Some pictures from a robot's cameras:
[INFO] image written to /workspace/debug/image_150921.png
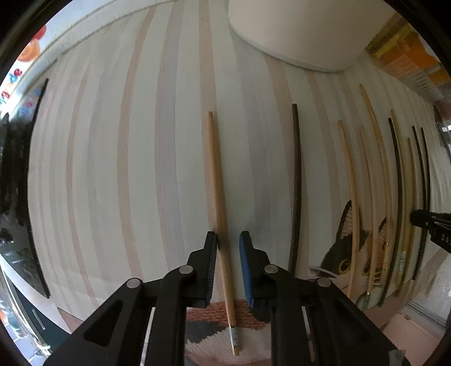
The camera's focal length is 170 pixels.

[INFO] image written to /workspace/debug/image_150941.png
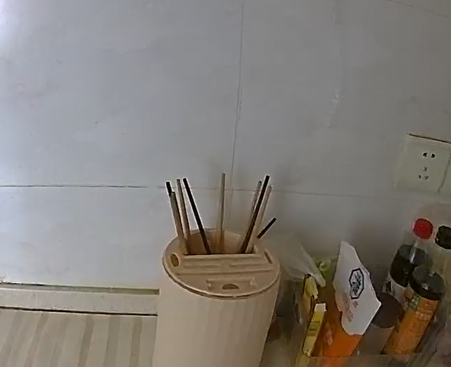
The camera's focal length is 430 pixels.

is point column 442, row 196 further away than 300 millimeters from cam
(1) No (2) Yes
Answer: 2
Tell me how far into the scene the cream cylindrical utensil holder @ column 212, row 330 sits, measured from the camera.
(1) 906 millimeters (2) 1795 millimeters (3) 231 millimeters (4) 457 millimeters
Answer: 4
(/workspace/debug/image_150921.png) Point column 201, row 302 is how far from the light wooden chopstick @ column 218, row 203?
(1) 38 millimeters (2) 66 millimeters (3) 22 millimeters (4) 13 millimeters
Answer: 2
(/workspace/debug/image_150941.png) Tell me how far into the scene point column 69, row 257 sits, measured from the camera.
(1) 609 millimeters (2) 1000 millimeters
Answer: 1
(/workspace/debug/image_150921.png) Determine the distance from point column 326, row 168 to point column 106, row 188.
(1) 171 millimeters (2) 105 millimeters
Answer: 1
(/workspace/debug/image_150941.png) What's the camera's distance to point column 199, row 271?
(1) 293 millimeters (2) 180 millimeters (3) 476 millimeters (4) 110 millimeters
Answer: 3
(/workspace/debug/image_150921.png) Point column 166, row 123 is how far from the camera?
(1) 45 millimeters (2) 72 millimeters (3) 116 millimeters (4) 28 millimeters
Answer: 3
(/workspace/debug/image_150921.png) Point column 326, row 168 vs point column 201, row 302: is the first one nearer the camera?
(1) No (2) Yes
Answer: 1
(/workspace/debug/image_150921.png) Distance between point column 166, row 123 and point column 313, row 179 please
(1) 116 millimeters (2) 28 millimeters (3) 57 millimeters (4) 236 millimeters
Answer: 1
